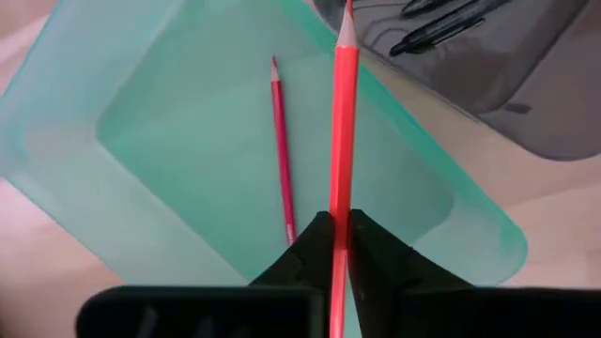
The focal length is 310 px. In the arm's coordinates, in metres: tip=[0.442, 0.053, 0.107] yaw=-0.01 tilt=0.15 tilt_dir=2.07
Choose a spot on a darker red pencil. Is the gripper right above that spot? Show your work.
Darker red pencil: pixel (281, 149)
Going straight down, the gripper lands at: (329, 163)
Gap right in the picture ~ -0.035 m
Gap up in the picture ~ 0.011 m
Picture right, in the arm's axes = (cos(yaw), sin(yaw)) = (cos(-0.01), sin(-0.01)) = (1.000, -0.010)
Picture up, in the arm's axes = (-sin(yaw), cos(yaw)) = (0.010, 1.000)
Move = gap right * picture right + gap up * picture up = -0.035 * (1.000, -0.010) + 0.011 * (0.010, 1.000) = (-0.035, 0.011) m
Goal = tip + move = (0.442, 0.053) + (-0.035, 0.011) = (0.407, 0.064) m
Distance to move = sqrt((-0.035)**2 + 0.011**2) = 0.037 m
Lined up (within 0.02 m)? 0.037 >= 0.02, so no
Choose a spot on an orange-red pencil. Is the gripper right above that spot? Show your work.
Orange-red pencil: pixel (342, 131)
Going straight down, the gripper lands at: (329, 163)
Gap right in the picture ~ 0.003 m
Gap up in the picture ~ 0.034 m
Picture right, in the arm's axes = (cos(yaw), sin(yaw)) = (cos(-0.01), sin(-0.01)) = (1.000, -0.010)
Picture up, in the arm's axes = (-sin(yaw), cos(yaw)) = (0.010, 1.000)
Move = gap right * picture right + gap up * picture up = 0.003 * (1.000, -0.010) + 0.034 * (0.010, 1.000) = (0.003, 0.034) m
Goal = tip + move = (0.442, 0.053) + (0.003, 0.034) = (0.445, 0.087) m
Distance to move = sqrt(0.003**2 + 0.034**2) = 0.034 m
Lined up (within 0.02 m)? 0.034 >= 0.02, so no
